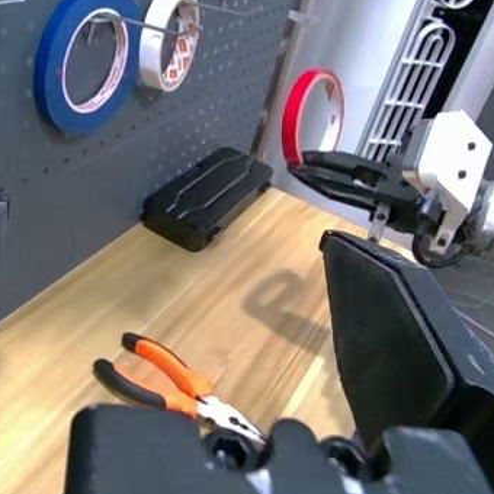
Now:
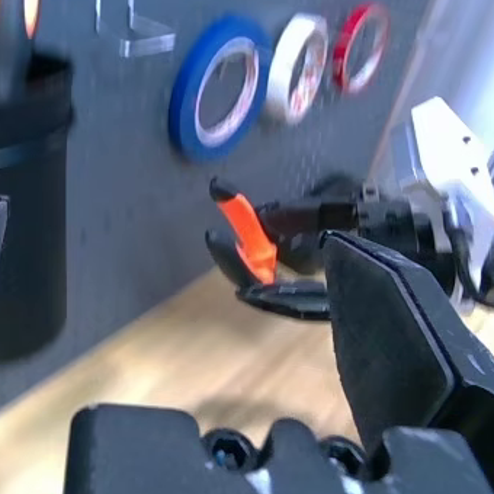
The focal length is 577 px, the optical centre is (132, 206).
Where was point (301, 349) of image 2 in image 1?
[188, 319]
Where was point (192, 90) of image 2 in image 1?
[56, 59]
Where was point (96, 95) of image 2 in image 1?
out of view
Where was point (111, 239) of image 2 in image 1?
out of view
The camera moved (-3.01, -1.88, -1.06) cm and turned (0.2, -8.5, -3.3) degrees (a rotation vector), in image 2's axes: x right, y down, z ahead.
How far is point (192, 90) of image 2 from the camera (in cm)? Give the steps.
Same point in image 1: (56, 59)
Lens distortion: small
Without the rotation = (56, 59) rotated by (-0.2, 8.5, 3.3) degrees = (150, 61)
Shift in x = 150 - 192 = -42 px
Pixels from centre = 150 - 132 = 18 px
Depth = (focal length · move right - pixels from centre · move ahead) / shift = (577 · (-3.01) - 18 · (-1.06)) / (-42) = (-1736.77 - (-19.08)) / (-42) = -1717.69 / (-42) = 40.9 cm
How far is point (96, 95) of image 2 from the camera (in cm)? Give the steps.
Same point in image 1: out of view, so can't triangulate
Depth by eye ≈ 35.6 cm
